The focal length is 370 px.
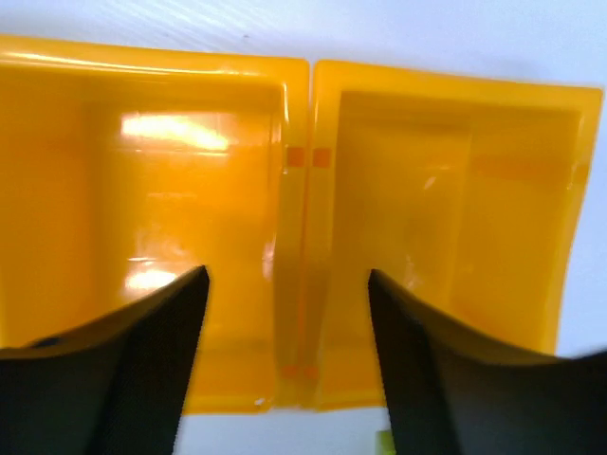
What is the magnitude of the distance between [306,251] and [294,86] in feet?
0.211

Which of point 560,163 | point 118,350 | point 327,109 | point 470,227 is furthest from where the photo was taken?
point 470,227

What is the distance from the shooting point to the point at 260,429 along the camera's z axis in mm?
249

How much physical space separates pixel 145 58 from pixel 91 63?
1.8 cm

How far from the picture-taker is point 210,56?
132mm

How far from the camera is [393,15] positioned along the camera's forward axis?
0.205 meters

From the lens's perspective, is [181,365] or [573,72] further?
[573,72]

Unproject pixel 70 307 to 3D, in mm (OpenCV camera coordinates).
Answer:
(-129, 43, 205)

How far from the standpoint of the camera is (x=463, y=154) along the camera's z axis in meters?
0.222

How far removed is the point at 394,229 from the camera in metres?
0.228

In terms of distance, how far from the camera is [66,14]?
0.615 ft

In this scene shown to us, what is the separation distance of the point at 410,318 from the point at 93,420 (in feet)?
0.234

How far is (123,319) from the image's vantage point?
9.1 cm

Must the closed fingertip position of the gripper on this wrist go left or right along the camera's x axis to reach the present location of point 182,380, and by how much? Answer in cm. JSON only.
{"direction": "left", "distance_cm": 3.2}

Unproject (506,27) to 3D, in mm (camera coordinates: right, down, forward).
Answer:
(119, -118, 214)

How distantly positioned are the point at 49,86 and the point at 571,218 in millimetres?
227

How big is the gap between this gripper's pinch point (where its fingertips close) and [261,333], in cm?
9.6

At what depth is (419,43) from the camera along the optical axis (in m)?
0.210

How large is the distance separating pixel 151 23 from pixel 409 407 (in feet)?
0.694

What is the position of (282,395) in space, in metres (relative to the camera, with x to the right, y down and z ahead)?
(-0.010, 0.086, 0.192)

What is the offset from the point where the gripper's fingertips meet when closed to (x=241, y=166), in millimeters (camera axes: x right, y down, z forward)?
(-29, -54, 61)

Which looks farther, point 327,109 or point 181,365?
point 327,109

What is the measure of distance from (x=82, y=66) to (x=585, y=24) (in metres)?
0.269

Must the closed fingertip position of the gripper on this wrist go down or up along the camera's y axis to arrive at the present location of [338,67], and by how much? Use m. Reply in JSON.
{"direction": "up", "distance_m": 0.078}

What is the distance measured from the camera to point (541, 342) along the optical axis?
6.88 inches

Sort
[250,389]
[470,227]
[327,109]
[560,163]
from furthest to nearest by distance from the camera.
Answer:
[470,227], [250,389], [560,163], [327,109]

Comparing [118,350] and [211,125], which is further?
[211,125]
